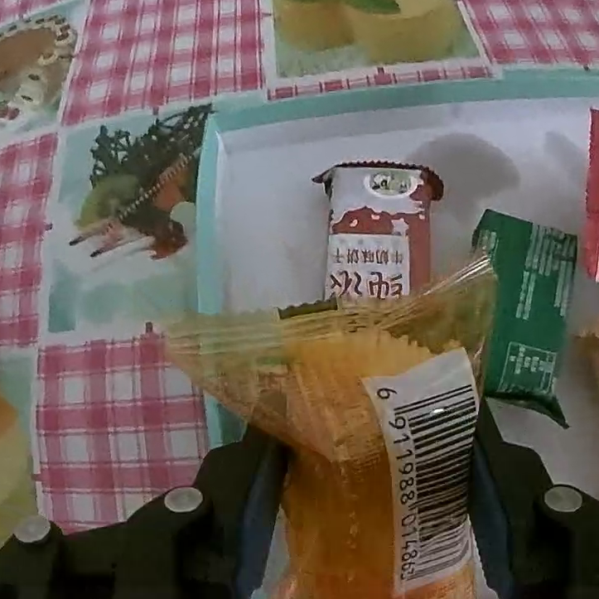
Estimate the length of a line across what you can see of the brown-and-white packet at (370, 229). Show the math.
True span ≈ 4.0 cm
Endpoints: (328, 233), (430, 225)
Apparent span = √((430 − 328)² + (233 − 225)²) = 102 px
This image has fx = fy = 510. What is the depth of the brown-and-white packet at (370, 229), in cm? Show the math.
Distance from the camera = focal length × true span ÷ apparent span = 510 × 4.0 ÷ 102 = 20.0 cm
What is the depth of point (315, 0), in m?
0.277
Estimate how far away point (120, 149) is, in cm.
24.0
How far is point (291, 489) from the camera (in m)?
0.099
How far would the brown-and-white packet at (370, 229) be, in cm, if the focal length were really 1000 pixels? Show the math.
Distance from the camera = focal length × true span ÷ apparent span = 1000 × 4.0 ÷ 102 = 39.2 cm
